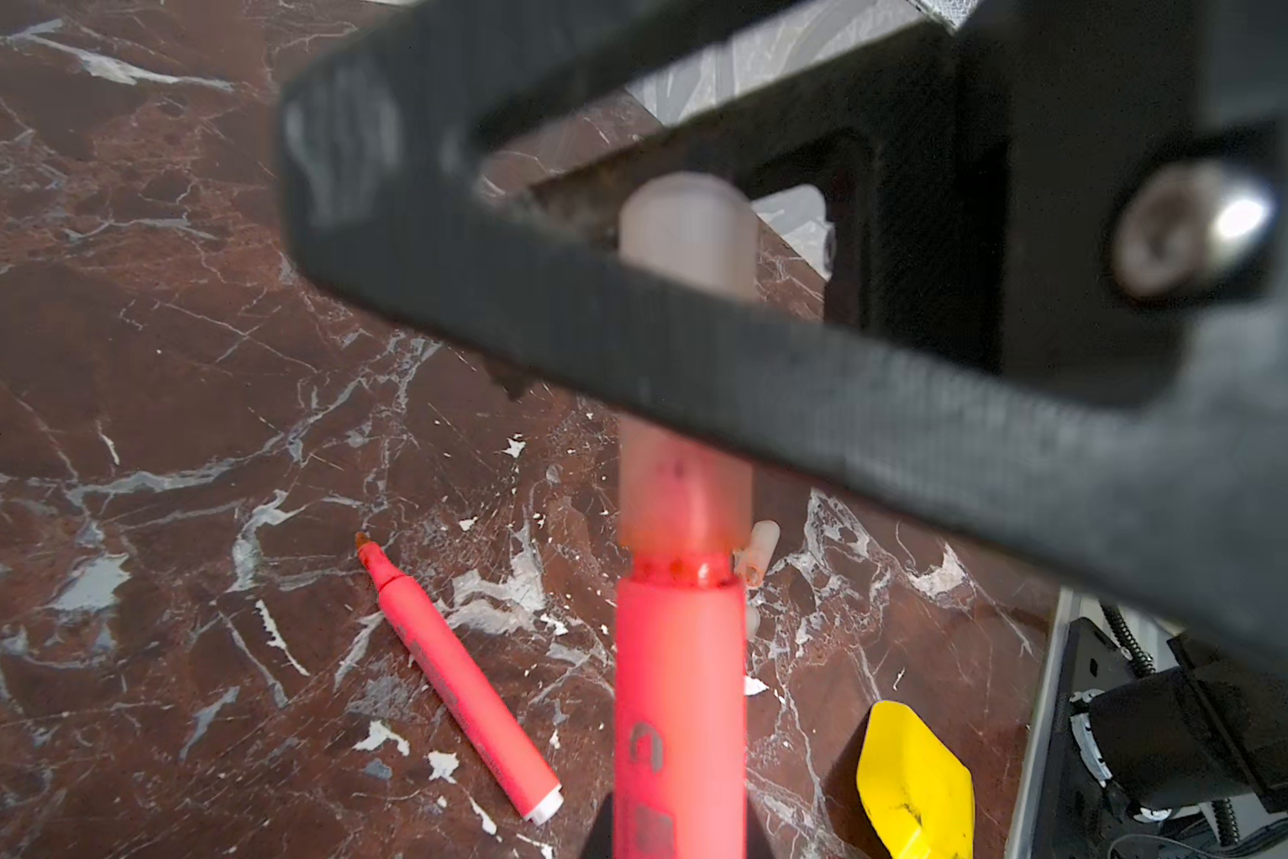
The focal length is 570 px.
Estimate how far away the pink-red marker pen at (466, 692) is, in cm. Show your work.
Real size ≈ 12.4 cm
Endpoints: (357, 536), (552, 815)
Size in the image = √((552 − 357)² + (815 − 536)²) = 340 px
Distance = focal length × real size ÷ size in the image = 570 × 12.4 ÷ 340 = 20.8 cm
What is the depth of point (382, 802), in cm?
18.7
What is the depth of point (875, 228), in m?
0.08
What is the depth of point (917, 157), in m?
0.08
